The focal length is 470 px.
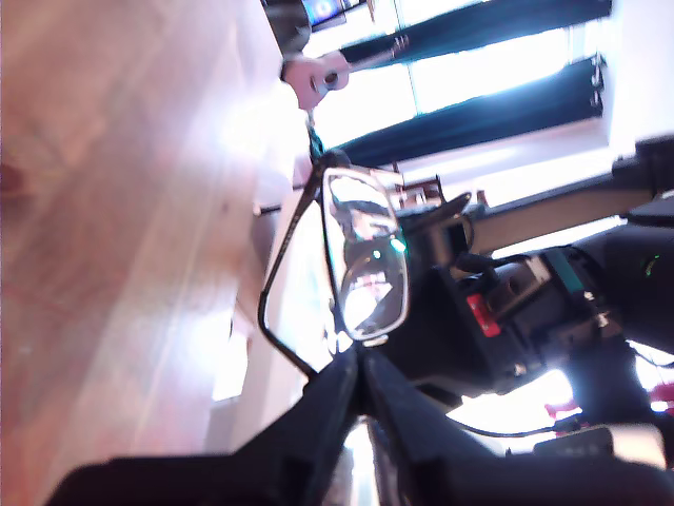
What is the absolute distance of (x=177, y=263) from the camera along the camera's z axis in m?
0.255

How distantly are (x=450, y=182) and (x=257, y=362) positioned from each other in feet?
11.714

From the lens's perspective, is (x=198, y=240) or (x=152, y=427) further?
(x=198, y=240)

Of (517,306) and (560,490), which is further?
(517,306)

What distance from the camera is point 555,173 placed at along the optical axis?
354.9 centimetres

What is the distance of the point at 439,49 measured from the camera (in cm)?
330.7

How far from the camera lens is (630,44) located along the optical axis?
2.857 m

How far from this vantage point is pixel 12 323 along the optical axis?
0.154 m

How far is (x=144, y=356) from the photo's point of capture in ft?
0.703

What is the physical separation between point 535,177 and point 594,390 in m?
3.655

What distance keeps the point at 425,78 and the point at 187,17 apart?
3.623 metres

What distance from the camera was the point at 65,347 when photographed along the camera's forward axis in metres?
0.173

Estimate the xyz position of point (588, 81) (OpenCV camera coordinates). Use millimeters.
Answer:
(1708, -1240, 3355)

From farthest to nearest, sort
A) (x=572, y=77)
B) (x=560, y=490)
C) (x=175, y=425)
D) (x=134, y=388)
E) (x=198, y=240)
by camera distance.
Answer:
(x=572, y=77) > (x=198, y=240) > (x=175, y=425) > (x=134, y=388) > (x=560, y=490)

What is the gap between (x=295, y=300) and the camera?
0.408 m

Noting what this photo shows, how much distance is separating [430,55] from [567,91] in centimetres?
100.3

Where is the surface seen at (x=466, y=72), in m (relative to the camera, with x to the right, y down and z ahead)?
(0.918, -1.406, 3.608)

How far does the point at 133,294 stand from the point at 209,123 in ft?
0.516

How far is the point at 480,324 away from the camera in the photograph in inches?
8.32

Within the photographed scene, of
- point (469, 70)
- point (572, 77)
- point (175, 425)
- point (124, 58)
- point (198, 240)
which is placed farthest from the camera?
point (469, 70)

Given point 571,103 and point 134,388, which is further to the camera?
point 571,103

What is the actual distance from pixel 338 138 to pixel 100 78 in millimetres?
3777

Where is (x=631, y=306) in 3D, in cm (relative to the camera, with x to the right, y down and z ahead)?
(13.8, 2.3, 23.1)
